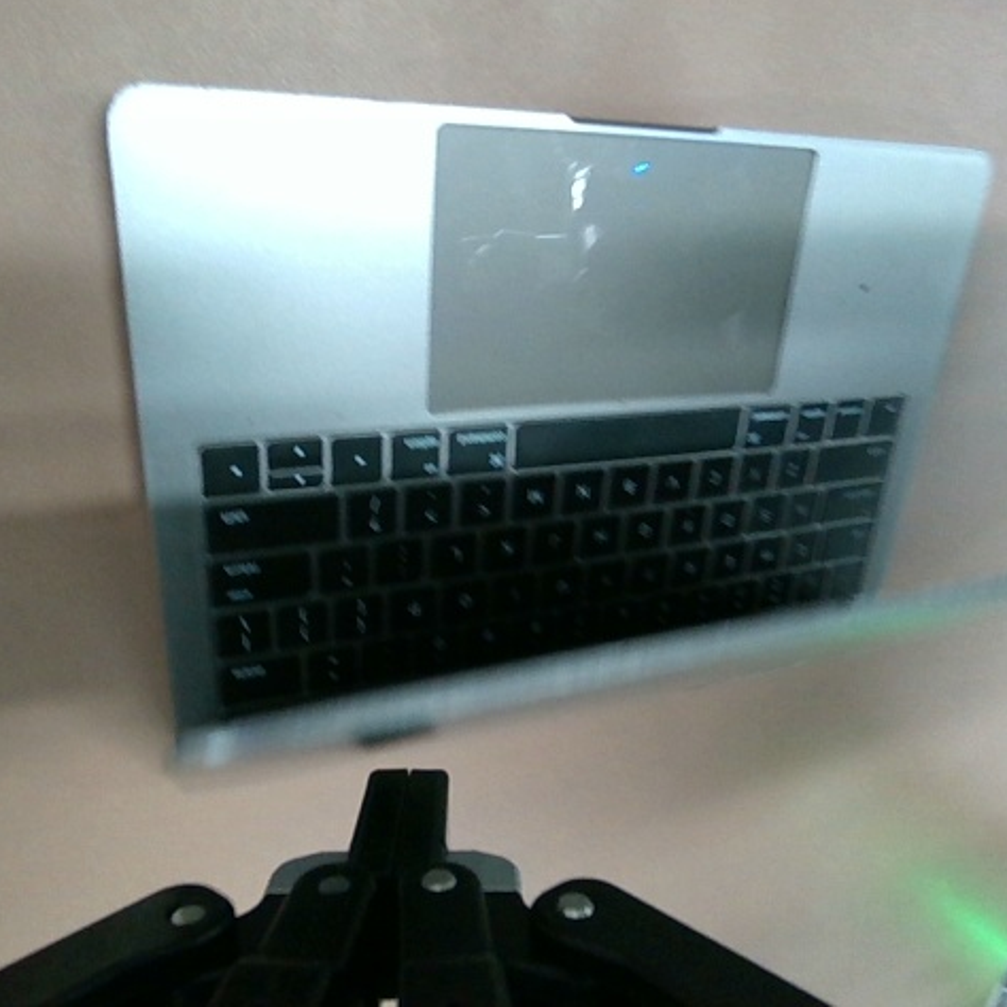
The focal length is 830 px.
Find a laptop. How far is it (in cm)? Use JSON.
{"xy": [513, 391], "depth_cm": 26.9}
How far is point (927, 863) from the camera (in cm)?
50.0
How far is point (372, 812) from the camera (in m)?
0.141
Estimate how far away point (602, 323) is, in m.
0.273
